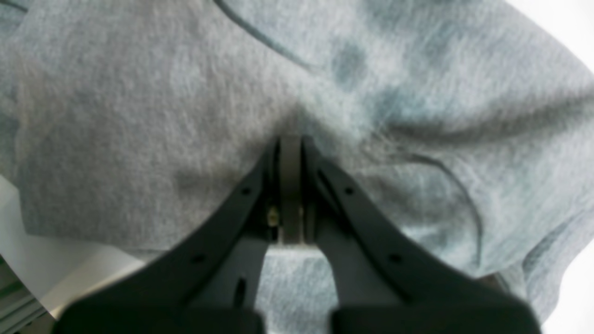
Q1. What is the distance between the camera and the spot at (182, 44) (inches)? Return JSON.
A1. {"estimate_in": 5.2}

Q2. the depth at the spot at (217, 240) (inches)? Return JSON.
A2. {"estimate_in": 2.5}

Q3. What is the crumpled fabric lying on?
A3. It is lying on a white surface.

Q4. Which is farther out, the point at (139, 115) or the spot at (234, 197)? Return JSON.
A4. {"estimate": "point at (139, 115)"}

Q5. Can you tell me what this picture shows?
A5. A close-up view from above shows a black gripper pointing down at a rumpled piece of grey cloth spread over a white surface.

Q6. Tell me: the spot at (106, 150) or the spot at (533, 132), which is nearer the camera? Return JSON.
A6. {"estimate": "spot at (533, 132)"}

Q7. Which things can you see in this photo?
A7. I can see a grey cloth, a black gripper, a white surface and a bit of something dark green in the lower left corner.

